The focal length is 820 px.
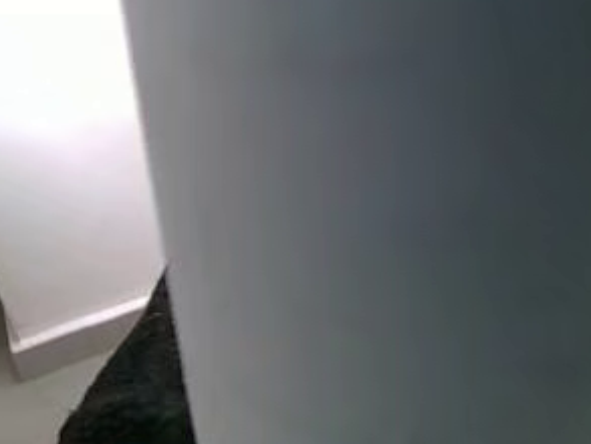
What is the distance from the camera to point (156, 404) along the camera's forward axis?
0.07m

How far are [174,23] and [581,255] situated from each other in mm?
31

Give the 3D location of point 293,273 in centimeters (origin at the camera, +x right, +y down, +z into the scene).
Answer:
(0.0, 0.4, 5.6)

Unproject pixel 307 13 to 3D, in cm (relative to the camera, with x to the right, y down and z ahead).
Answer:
(0.1, -1.3, 4.8)

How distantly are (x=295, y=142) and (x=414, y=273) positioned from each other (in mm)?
11

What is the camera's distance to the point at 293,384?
0.196 feet

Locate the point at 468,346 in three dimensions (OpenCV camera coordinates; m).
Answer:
(0.012, 0.008, 0.054)

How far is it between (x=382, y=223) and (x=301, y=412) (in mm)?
17

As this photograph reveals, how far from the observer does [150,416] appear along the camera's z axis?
6.9cm

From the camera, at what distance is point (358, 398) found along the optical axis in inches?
2.28

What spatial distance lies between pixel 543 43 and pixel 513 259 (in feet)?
0.04

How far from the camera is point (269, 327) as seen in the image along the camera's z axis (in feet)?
0.19

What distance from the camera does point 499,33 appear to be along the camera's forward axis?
45mm

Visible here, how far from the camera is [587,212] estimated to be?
0.05 metres

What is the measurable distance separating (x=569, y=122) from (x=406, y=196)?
0.01 meters

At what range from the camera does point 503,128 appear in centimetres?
4.7

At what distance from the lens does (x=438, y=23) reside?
0.04m
